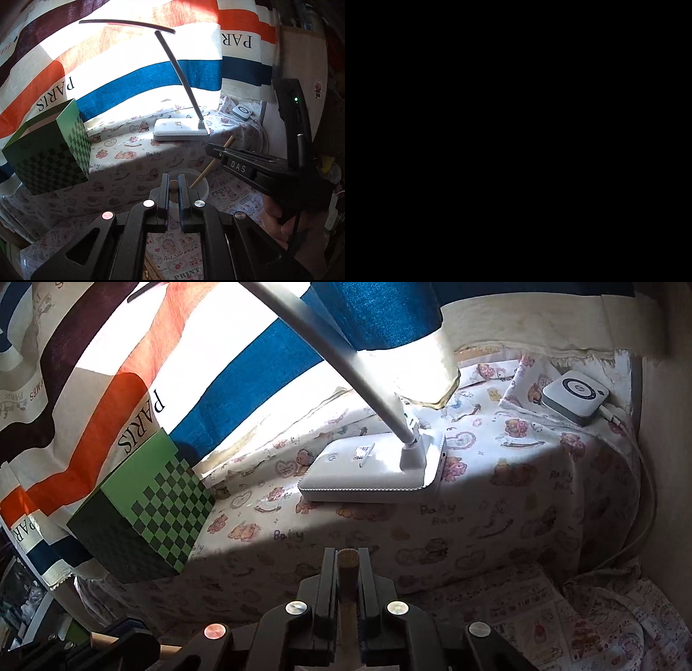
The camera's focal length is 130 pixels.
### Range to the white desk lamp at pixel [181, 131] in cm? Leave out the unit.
29.6

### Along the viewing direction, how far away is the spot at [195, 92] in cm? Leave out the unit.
27.1

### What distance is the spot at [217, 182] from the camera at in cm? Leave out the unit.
37.1

